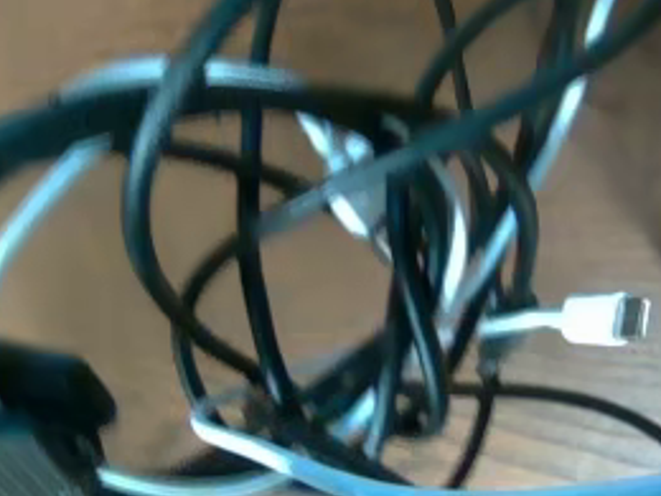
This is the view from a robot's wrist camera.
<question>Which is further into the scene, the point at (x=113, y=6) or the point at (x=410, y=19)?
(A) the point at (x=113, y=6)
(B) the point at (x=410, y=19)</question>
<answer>A</answer>
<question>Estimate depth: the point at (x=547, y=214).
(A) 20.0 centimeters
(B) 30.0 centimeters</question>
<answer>B</answer>
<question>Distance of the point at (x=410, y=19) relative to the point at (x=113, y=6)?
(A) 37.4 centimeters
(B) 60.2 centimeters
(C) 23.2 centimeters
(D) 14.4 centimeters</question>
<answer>C</answer>
